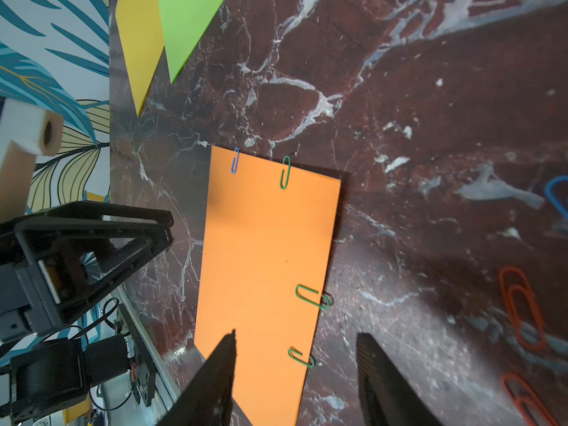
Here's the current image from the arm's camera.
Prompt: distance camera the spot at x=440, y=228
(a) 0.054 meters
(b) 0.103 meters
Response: b

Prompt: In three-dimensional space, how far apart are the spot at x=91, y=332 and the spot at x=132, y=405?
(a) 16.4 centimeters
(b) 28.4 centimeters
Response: a

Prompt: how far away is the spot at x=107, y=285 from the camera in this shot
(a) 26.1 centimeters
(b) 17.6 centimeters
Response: b

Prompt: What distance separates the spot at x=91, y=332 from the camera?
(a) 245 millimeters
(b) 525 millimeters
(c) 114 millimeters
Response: b

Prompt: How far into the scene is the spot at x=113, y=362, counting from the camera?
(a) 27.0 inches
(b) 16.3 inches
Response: b

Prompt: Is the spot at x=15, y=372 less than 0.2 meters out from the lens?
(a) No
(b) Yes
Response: a

